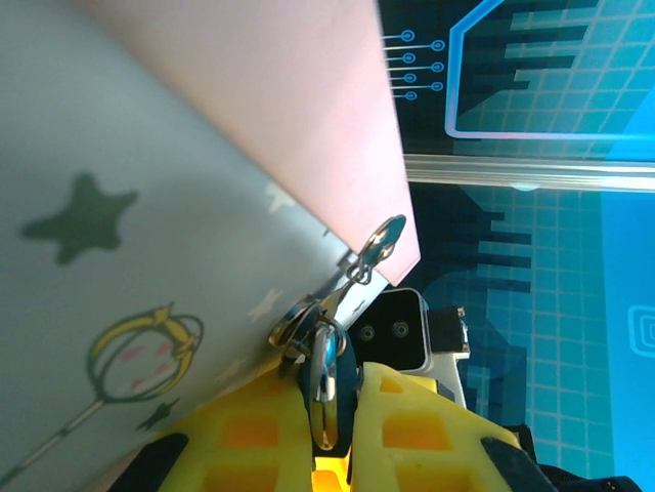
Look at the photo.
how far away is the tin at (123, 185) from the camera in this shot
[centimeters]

3.6

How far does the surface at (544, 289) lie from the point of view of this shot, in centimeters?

64.7

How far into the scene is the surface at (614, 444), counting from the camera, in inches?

21.4

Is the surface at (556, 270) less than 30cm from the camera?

no

